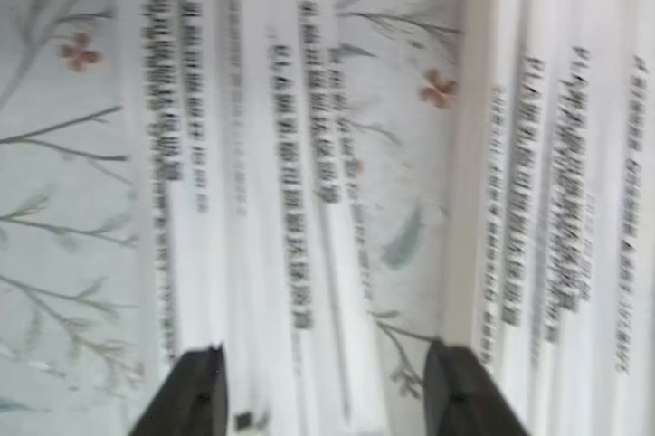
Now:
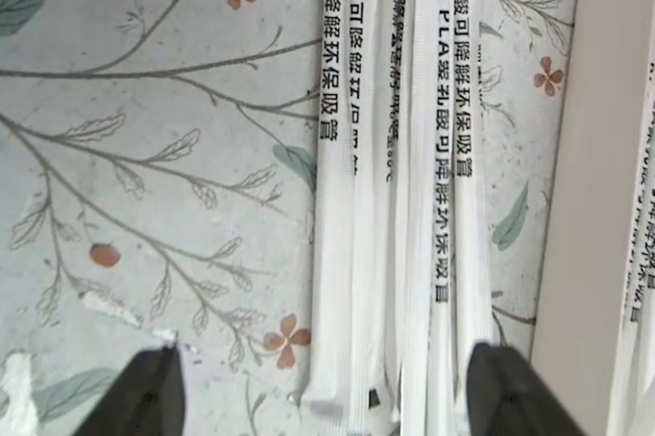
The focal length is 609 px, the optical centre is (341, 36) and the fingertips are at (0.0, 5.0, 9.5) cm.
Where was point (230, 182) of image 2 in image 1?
[89, 228]
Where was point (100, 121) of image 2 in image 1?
out of view
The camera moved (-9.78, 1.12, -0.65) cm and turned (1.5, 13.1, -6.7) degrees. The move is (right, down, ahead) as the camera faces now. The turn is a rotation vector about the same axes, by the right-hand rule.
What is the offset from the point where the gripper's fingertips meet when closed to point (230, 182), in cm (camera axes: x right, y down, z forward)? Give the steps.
Match in image 1: (89, 228)
Lens distortion: small
With the camera's turn undone = (89, 228) rotated by (-1.5, -13.1, 6.7) degrees = (-124, 230)
Shift in x = -124 - 230 = -354 px
Pixels from centre = -124 - 341 = -465 px
Depth = (focal length × move right - pixels from centre × move ahead) / shift = (609 × (-9.78) - (-465) × (-0.65)) / (-354) = (-5956.02 - 302.25) / (-354) = -6258.27 / (-354) = 17.7 cm
Right of the camera ≈ -3.2 cm
Down from the camera ≈ 4.0 cm
From the fingertips = (right, down, depth) - fingertips = (-3.2, 4.0, 17.7) - (0.0, 5.0, 9.5) = (-3.2, -1.0, 8.2) cm
If I closed now, would that point be between the fingertips? no
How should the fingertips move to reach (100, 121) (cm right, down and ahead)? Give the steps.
Match in image 1: out of view, so can't triangulate
Estimated depth ≈ 16.3 cm
Right of the camera ≈ -6.4 cm
Down from the camera ≈ 2.1 cm
From the fingertips = (right, down, depth) - fingertips = (-6.4, 2.1, 16.3) - (0.0, 5.0, 9.5) = (-6.4, -2.9, 6.8) cm
If I closed now, would that point be between the fingertips? no
